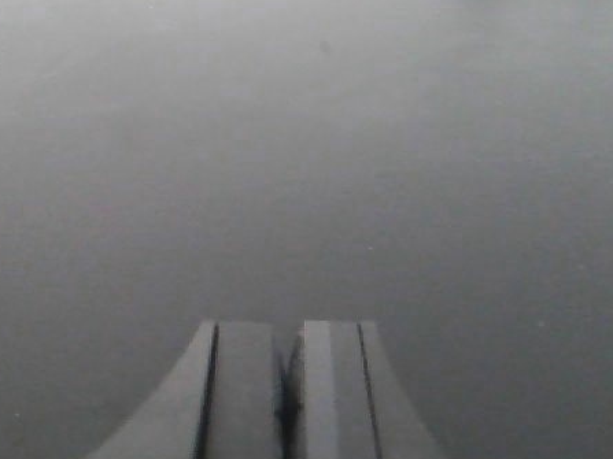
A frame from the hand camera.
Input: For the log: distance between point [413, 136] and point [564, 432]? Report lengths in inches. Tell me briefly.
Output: The 3D distance between point [413, 136] and point [564, 432] comes to 9.0 in.
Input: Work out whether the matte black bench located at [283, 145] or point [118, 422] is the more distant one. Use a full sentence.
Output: Between the matte black bench located at [283, 145] and point [118, 422], the greater distance from the camera belongs to the matte black bench located at [283, 145].
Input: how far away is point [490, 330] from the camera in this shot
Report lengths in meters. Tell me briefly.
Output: Point [490, 330] lies at roughly 0.298 m from the camera.
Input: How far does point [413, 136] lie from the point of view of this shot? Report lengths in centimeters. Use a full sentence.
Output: The estimated depth of point [413, 136] from the camera is 43.9 cm.
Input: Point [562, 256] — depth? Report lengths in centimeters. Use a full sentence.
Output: From the viewpoint of this photo, point [562, 256] is 33.5 cm away.
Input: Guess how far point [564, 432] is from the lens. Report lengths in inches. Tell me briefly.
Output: Along the camera's viewing axis, point [564, 432] is 10.0 in out.
